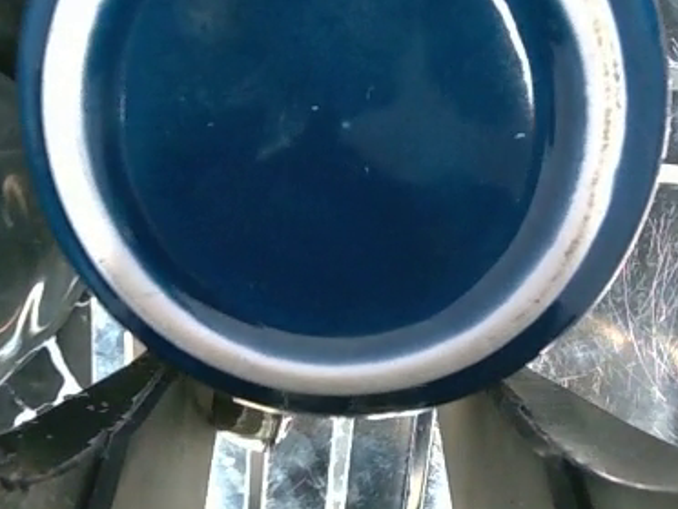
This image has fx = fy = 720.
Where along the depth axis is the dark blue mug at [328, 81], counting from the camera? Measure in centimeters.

Around 8.9 centimeters

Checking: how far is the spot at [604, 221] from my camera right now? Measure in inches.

Around 3.2 inches

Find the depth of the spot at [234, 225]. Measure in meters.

Around 0.094 meters

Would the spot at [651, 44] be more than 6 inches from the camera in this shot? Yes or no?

No

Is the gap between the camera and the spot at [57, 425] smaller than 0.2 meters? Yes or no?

Yes

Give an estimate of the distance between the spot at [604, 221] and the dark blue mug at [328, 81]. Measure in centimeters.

Around 3.7 centimeters

